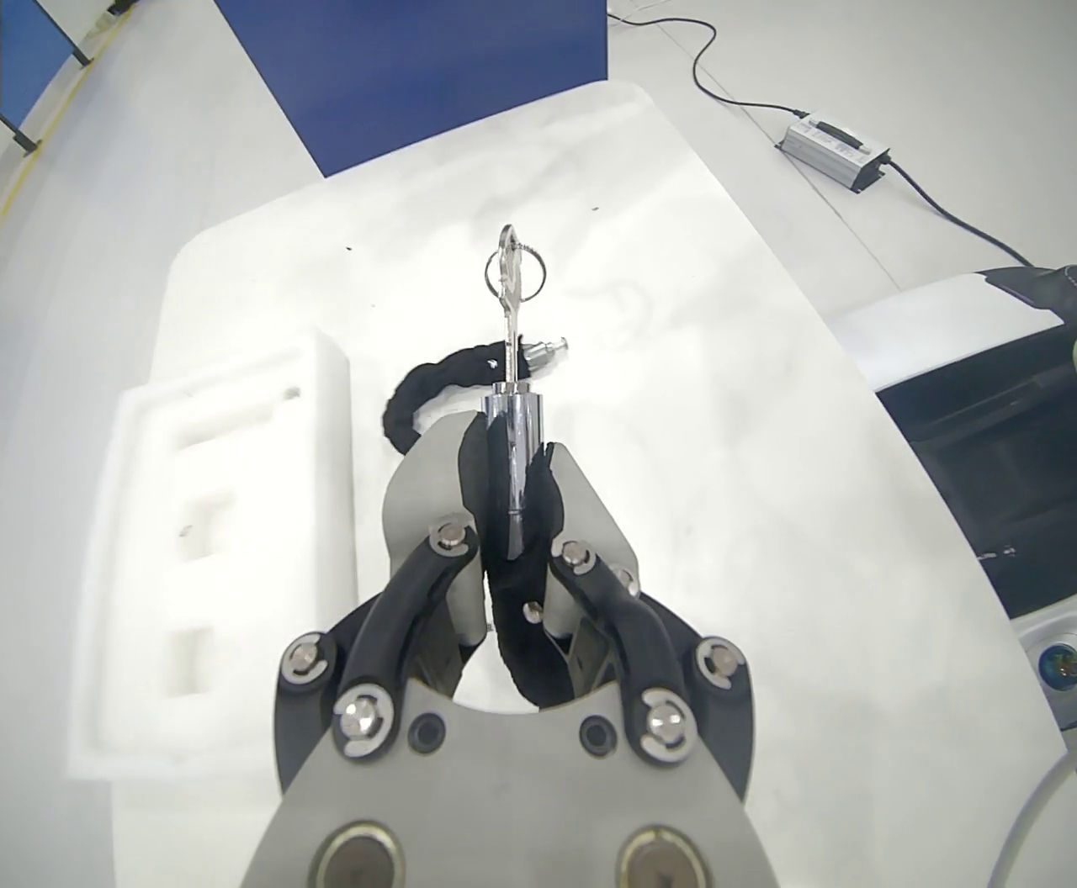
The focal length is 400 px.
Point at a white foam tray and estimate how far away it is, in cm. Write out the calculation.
Location: (222, 550)
Edge pixels: (206, 774), (232, 362)
Size in pixels = √((232 − 206)² + (774 − 362)²) = 413 px
Real size ≈ 30.1 cm
Distance = focal length × real size ÷ size in pixels = 400 × 30.1 ÷ 413 = 29.2 cm
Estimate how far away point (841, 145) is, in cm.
102.7
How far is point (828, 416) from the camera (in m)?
0.263
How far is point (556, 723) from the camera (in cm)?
6.1
